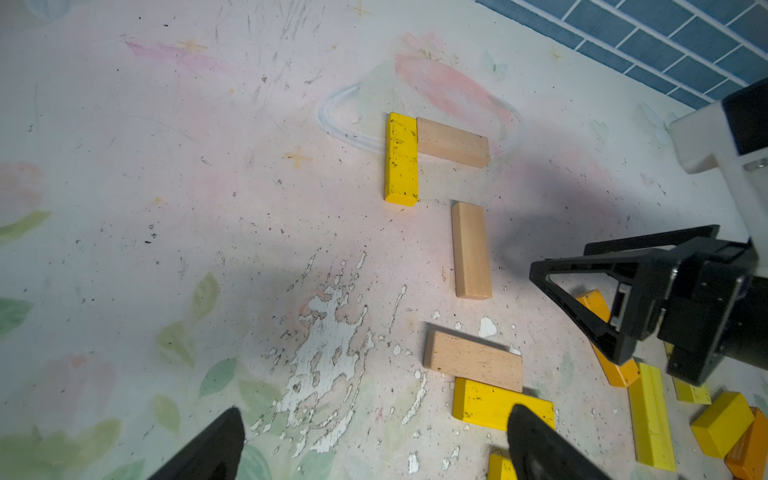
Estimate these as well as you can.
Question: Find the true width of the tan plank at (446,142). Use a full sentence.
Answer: The width across the tan plank at (446,142) works out to 34 mm.

